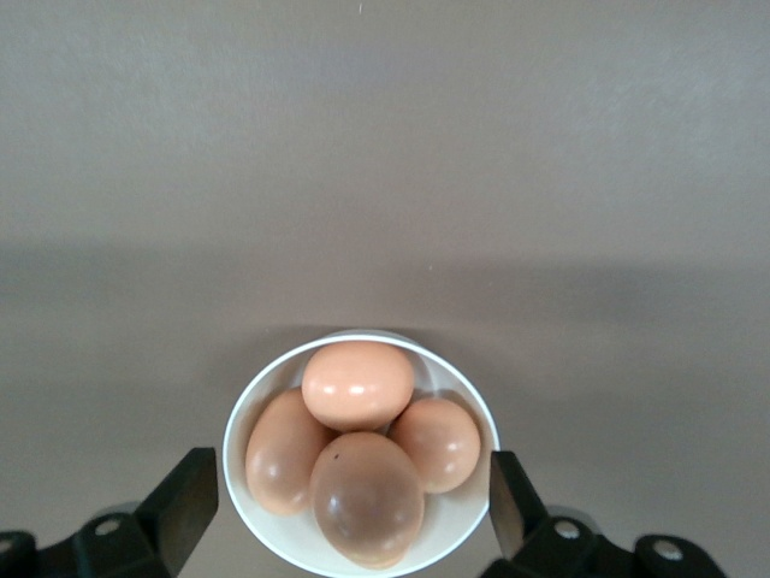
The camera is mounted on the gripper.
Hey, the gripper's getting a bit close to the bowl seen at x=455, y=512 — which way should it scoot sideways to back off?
left

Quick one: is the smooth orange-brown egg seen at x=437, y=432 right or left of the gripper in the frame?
right

